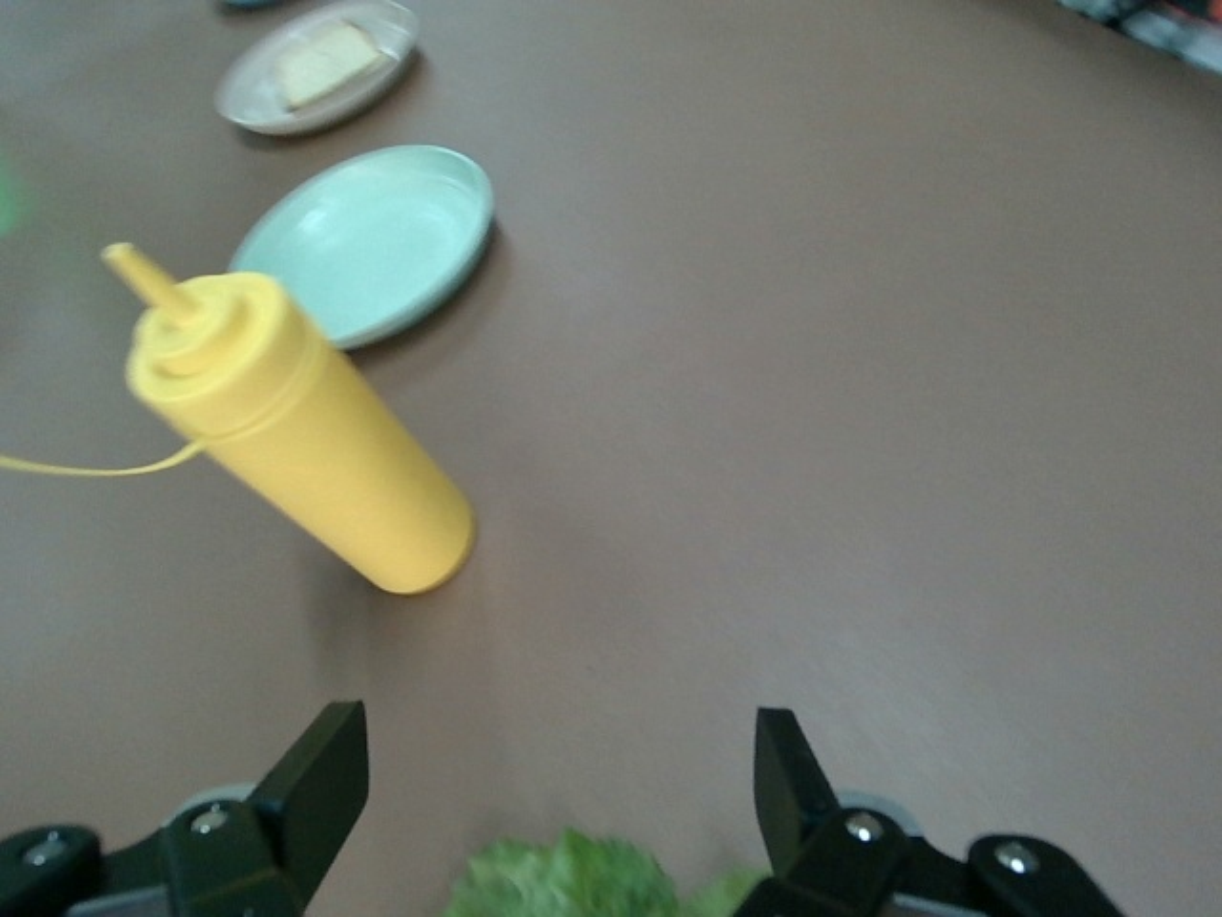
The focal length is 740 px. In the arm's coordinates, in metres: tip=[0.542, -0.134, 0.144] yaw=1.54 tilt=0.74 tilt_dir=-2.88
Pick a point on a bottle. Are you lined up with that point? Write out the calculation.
Bottle: pixel (226, 362)
Where the gripper would land, going straight down: (688, 823)
Gap right in the image: about -0.118 m
Gap up in the image: about 0.125 m
Image right, in the arm's axes = (cos(yaw), sin(yaw)) = (cos(1.54), sin(1.54)) = (0.031, 1.000)
Image up, in the arm's axes = (-sin(yaw), cos(yaw)) = (-1.000, 0.031)
Move = gap right * image right + gap up * image up = -0.118 * (0.031, 1.000) + 0.125 * (-1.000, 0.031) = (-0.129, -0.114) m
Target = tip + move = (0.542, -0.134) + (-0.129, -0.114) = (0.413, -0.248) m
Distance to move = sqrt((-0.129)^2 + (-0.114)^2) = 0.172 m
Lined up (within 0.02 m)? 0.172 >= 0.02, so no
